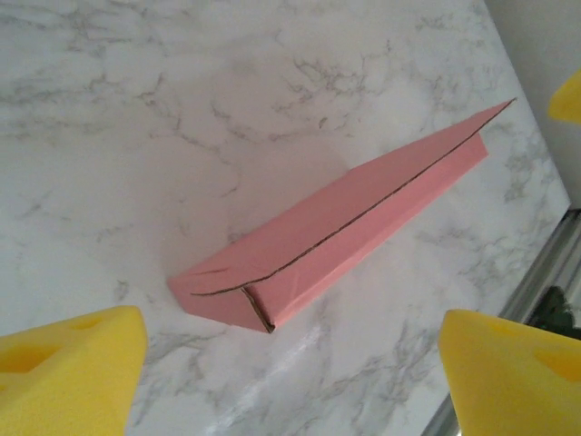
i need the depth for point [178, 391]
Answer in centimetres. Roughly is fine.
About 24 centimetres
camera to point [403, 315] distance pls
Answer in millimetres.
About 356 millimetres
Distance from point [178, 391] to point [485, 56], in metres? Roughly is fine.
About 0.58 metres
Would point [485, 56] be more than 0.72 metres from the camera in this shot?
No
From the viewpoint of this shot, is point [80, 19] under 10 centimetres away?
No
